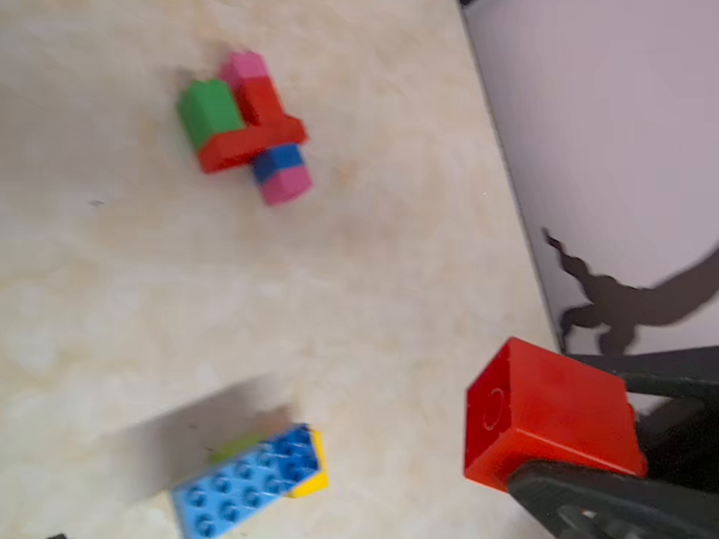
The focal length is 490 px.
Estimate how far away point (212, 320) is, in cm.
37.3
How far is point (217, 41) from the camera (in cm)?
43.6
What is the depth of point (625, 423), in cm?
14.7
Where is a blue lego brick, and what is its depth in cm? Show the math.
Location: (212, 501)
Endpoints: (179, 522), (314, 451)
Size in the image = sqrt((314 - 179)**2 + (522 - 451)**2) = 153 px
Actual size ~ 9.5 cm
Distance = focal length * actual size / size in the image = 490 * 9.5 / 153 = 30.4 cm
